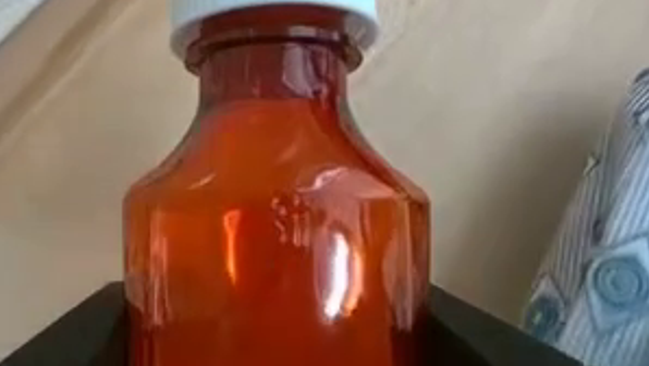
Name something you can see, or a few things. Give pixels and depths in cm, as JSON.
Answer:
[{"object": "red bottle", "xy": [271, 330], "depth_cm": 8.1}]

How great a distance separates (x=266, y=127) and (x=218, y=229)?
0.59 inches

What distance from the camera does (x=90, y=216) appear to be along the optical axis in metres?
0.170

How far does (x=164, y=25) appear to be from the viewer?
18.2cm

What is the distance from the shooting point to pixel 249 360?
0.080 meters

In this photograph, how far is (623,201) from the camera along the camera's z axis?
0.558 feet

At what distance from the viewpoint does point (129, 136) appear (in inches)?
6.90

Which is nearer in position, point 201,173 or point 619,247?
point 201,173

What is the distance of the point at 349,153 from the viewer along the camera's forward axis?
9.0 cm

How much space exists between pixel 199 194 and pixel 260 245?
0.010 metres

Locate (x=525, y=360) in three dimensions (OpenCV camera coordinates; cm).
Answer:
(2.1, 1.9, 8.1)

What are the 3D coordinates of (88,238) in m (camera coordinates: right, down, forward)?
(-0.059, 0.014, 0.169)

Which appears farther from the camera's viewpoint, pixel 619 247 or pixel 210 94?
pixel 619 247

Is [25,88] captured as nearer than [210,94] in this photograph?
No

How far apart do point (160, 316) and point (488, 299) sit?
14.1cm

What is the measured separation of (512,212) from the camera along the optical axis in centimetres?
21.4

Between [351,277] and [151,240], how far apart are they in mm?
25

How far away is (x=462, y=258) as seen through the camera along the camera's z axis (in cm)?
20.6
